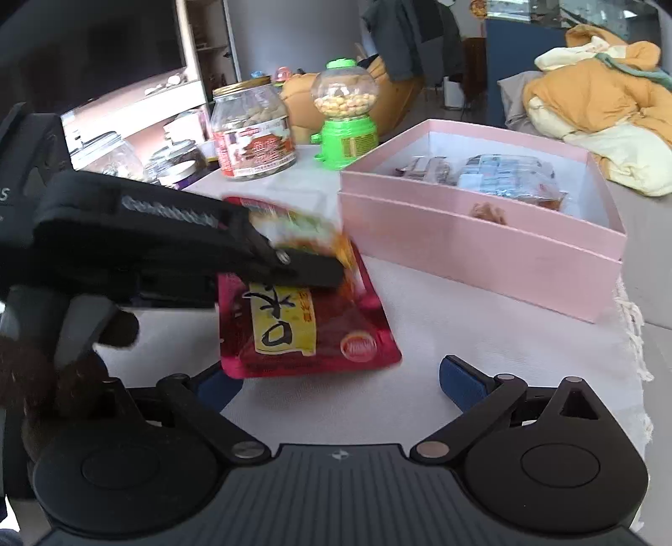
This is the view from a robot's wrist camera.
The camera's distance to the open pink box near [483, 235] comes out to 18 cm.
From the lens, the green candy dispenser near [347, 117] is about 36 cm away.
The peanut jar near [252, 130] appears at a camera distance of 37 cm.
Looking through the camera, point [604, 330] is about 15 cm away.
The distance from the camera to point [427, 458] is 5 cm.
